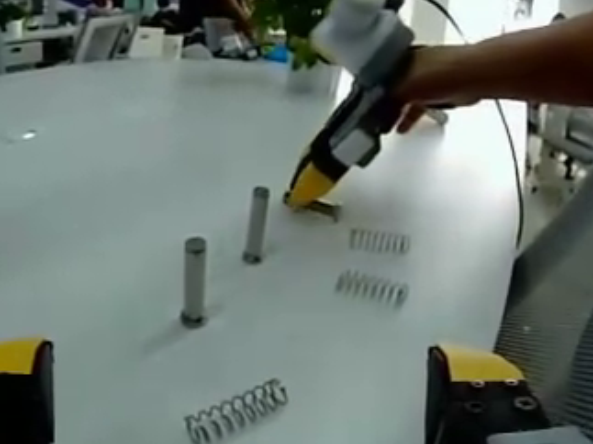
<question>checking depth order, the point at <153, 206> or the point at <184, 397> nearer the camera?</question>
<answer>The point at <184, 397></answer>
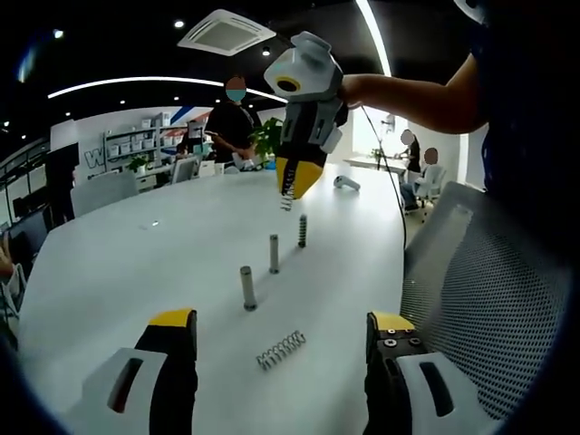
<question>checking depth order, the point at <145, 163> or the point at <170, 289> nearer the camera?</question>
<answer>The point at <170, 289></answer>
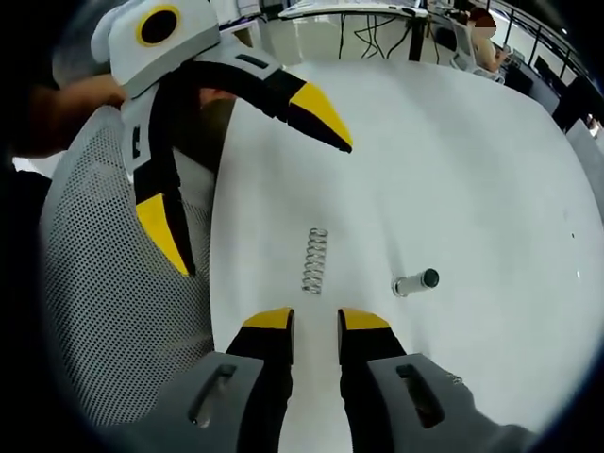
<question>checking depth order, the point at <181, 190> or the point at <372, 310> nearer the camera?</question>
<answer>The point at <372, 310></answer>
